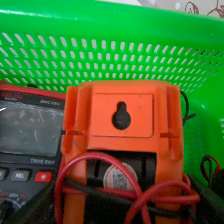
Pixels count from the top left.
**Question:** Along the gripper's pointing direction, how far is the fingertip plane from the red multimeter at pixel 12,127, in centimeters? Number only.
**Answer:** 2.0

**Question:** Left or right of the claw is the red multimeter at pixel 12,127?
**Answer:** left

